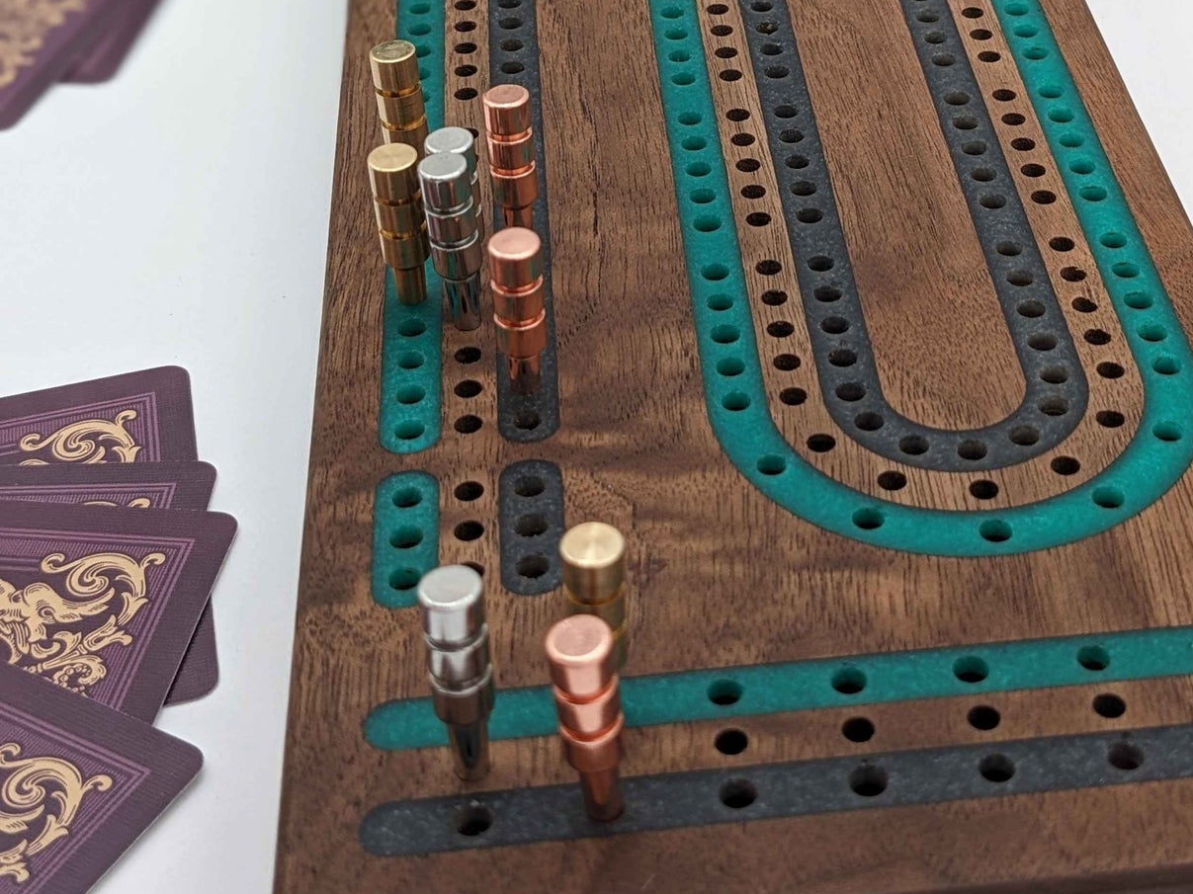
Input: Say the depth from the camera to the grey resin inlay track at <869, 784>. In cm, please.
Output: Around 30 cm
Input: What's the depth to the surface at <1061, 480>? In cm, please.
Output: Around 33 cm
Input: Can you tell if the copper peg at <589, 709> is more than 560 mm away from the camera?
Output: No
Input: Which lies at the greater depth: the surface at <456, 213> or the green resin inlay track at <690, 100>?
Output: The green resin inlay track at <690, 100>
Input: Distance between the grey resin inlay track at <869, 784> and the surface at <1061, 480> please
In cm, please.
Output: Around 5 cm
